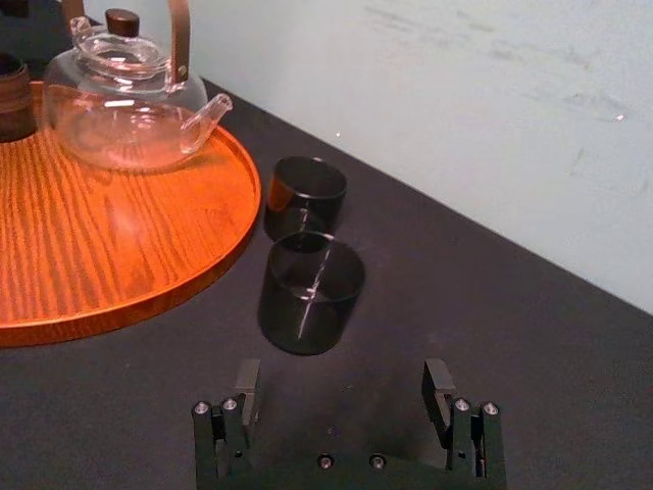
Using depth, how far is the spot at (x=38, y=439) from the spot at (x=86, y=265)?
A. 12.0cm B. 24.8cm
A. 12.0cm
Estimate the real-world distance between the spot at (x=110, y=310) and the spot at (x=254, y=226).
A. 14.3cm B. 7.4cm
A. 14.3cm
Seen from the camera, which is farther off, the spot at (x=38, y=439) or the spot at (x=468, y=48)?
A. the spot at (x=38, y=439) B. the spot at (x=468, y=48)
B. the spot at (x=468, y=48)
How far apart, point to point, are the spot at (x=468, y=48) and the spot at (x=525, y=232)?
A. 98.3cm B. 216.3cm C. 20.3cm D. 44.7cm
C. 20.3cm
